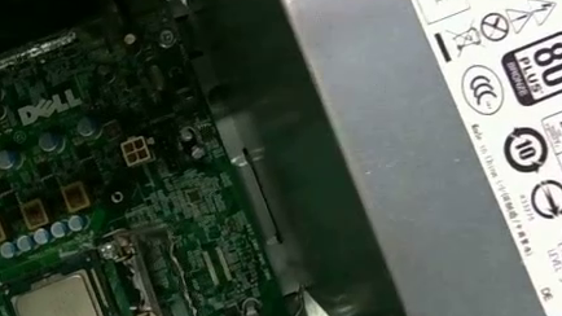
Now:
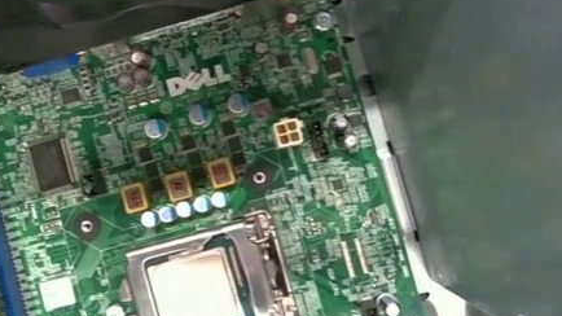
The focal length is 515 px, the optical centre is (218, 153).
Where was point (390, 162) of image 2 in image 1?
[246, 169]
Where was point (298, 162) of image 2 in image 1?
[154, 178]
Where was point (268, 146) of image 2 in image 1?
[122, 166]
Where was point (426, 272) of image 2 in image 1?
[291, 273]
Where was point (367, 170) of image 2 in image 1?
[221, 179]
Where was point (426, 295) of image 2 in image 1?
[294, 295]
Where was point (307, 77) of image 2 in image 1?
[156, 94]
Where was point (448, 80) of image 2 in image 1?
[246, 90]
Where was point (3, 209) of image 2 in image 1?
out of view
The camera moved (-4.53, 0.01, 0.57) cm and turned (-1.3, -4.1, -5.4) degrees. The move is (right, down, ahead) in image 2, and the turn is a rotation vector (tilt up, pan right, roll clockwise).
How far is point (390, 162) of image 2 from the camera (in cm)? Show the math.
In image 1: (246, 169)
Lens distortion: small
With the camera's turn undone = (246, 169) rotated by (1.3, 4.1, 5.4) degrees = (282, 162)
Disparity in x = 282 - 390 = -108 px
Pixels from centre = 282 - 218 = 64 px
Depth = (focal length * move right - pixels from centre * move ahead) / disparity = (515 * (-4.53) - 64 * 0.57) / (-108) = (-2332.95 - 36.48) / (-108) = -2369.43 / (-108) = 21.9 cm
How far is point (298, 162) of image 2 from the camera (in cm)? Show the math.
In image 1: (154, 178)
Lens distortion: small
With the camera's turn undone = (154, 178) rotated by (1.3, 4.1, 5.4) degrees = (190, 162)
Disparity in x = 190 - 298 = -108 px
Pixels from centre = 190 - 218 = -28 px
Depth = (focal length * move right - pixels from centre * move ahead) / disparity = (515 * (-4.53) - (-28) * 0.57) / (-108) = (-2332.95 - (-15.96)) / (-108) = -2316.99 / (-108) = 21.5 cm
